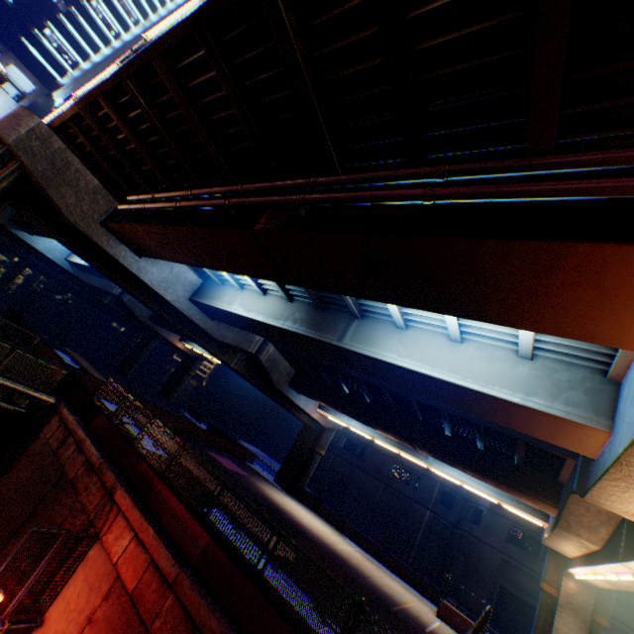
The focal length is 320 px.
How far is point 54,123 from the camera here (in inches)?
459

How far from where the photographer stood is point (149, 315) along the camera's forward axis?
41688 mm

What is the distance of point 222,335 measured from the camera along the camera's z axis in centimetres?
1983

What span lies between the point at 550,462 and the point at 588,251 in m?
15.5

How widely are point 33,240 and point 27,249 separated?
69.1 inches

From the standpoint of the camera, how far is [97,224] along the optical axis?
45.2 feet

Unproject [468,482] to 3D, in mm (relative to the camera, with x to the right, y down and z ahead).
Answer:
(10060, 11049, 21109)

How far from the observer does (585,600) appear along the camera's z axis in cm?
1892

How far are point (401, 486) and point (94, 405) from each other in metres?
33.4

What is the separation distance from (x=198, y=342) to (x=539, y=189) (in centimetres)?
1959

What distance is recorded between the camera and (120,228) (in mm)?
13156

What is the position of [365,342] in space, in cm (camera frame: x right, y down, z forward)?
(164, 86, 1084)

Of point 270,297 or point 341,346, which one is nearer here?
point 341,346

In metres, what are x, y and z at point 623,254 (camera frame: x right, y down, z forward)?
(3.41, -0.70, 3.53)

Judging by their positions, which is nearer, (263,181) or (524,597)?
(263,181)

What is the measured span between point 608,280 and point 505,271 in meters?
1.12

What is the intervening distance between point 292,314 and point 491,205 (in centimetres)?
947

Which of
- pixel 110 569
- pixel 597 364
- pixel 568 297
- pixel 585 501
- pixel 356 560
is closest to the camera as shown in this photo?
pixel 568 297

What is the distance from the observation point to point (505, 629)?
96.1 ft

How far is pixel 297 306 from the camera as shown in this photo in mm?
13391

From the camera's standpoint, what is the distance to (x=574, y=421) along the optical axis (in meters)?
7.14

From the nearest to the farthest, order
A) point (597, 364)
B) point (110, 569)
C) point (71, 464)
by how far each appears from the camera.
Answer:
point (597, 364) < point (110, 569) < point (71, 464)

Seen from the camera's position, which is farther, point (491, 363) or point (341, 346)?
point (341, 346)
